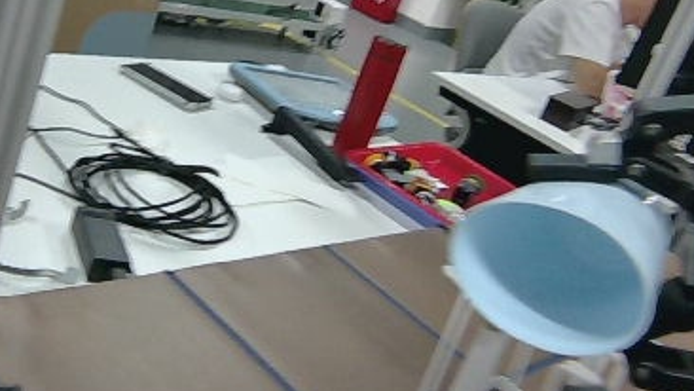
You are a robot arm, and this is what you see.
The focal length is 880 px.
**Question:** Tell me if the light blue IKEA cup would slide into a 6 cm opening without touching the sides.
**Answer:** No

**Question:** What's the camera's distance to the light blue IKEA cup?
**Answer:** About 42.6 cm

